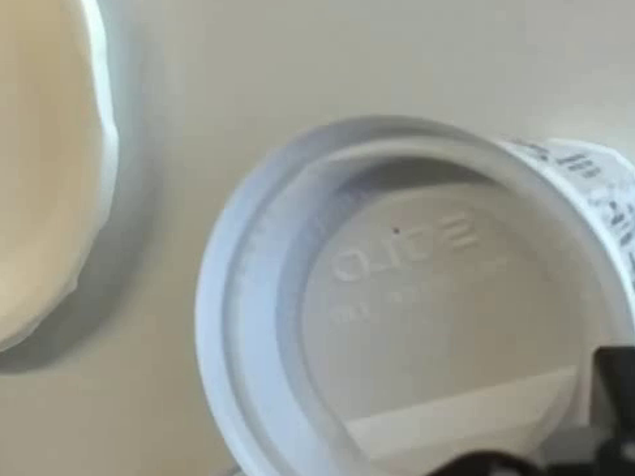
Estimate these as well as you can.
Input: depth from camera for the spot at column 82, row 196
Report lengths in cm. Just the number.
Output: 37.1
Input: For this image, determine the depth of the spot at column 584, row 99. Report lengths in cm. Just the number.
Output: 29.0
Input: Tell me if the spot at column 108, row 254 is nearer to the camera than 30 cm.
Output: no
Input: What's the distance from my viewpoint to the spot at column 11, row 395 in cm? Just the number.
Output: 43.5
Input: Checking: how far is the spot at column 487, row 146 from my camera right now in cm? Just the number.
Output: 18.1
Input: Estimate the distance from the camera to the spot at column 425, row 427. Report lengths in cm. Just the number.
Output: 20.1
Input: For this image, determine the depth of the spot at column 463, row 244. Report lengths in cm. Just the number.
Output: 19.2
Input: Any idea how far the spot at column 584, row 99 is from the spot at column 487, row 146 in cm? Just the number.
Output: 12.2
